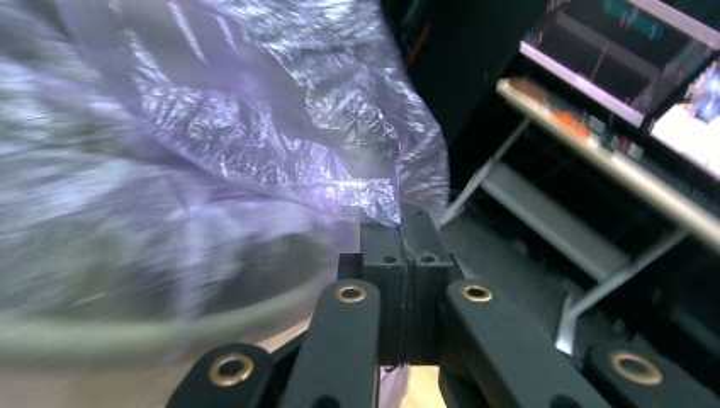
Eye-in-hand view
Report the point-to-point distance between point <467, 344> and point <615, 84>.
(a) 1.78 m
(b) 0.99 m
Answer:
a
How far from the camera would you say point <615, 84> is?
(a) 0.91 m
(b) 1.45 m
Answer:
b
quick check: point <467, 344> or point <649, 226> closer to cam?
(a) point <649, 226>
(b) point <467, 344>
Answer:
b
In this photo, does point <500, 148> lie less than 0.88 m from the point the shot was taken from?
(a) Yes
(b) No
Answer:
b
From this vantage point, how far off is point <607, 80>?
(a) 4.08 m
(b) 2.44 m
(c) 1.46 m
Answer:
c
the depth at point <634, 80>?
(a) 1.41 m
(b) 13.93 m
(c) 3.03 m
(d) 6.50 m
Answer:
a
